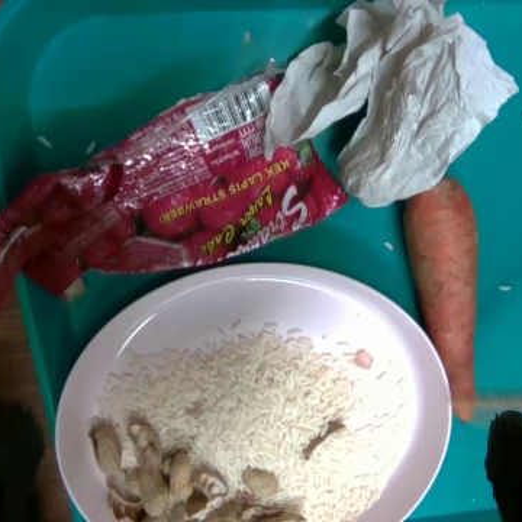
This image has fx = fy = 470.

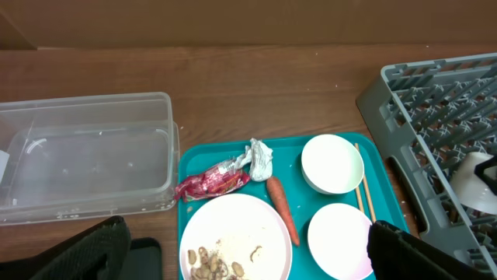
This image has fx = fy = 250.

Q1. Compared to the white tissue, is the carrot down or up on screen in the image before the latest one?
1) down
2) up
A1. 1

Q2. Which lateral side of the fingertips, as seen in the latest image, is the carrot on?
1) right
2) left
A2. 1

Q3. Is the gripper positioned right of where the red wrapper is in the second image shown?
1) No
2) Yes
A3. 2

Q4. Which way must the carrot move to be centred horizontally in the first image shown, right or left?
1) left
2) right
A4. 1

